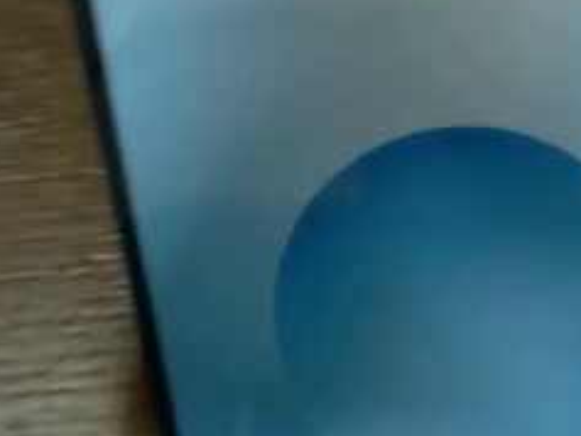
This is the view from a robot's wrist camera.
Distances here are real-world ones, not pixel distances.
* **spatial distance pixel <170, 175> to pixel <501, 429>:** 0.05 m.
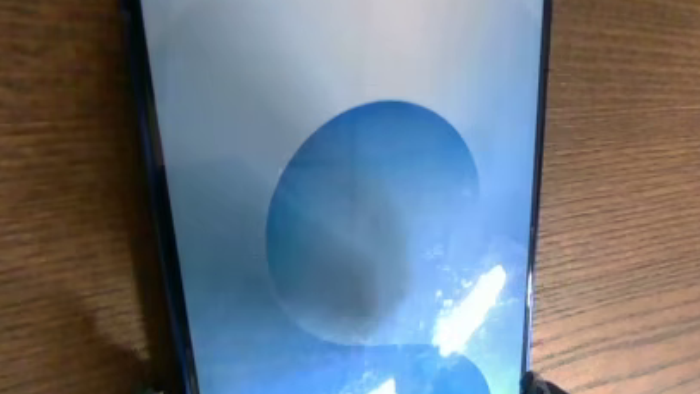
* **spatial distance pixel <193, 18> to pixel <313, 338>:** 0.05 m.
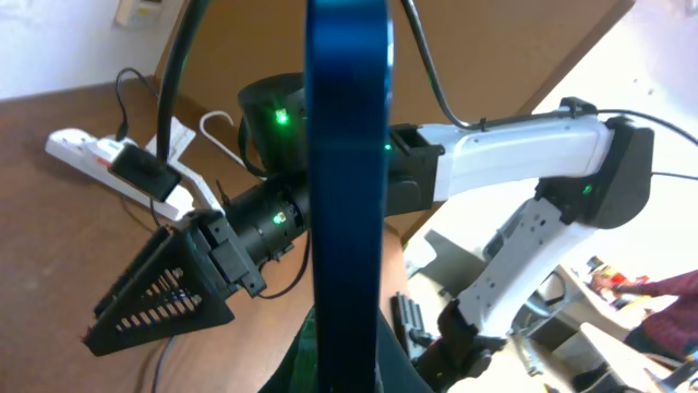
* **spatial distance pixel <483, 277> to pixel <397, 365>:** 0.47 m.
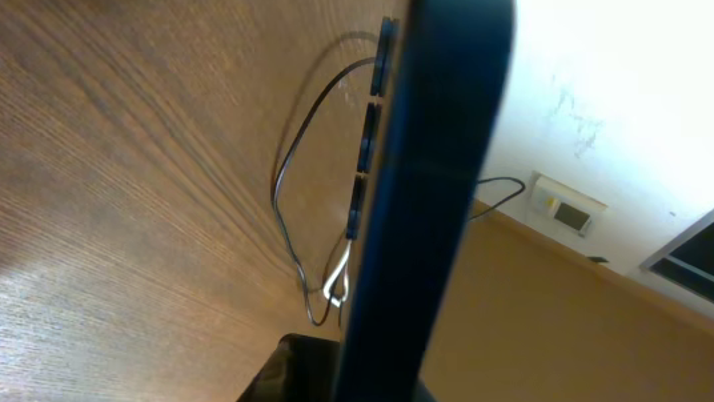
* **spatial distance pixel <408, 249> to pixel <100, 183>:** 0.26 m.
